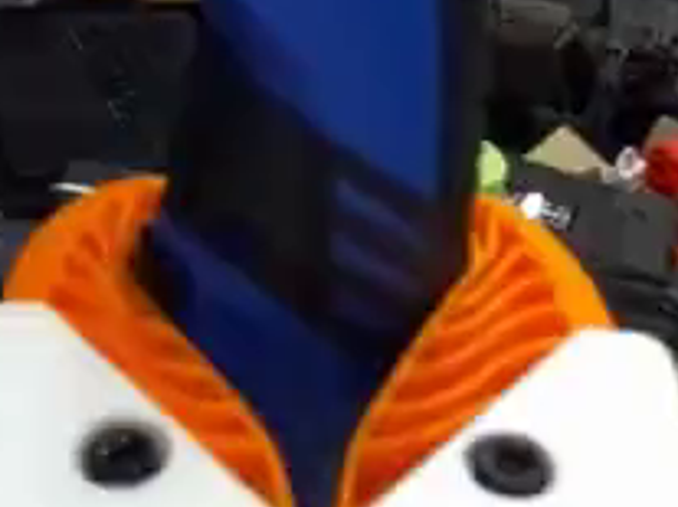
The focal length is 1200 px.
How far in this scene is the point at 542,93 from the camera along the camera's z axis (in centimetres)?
259.2

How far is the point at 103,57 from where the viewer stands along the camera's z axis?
3.406ft

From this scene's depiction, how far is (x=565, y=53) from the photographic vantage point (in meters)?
2.677

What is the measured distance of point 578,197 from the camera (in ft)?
2.706

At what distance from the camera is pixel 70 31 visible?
106.6 centimetres

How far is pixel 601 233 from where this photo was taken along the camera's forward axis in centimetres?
80.3
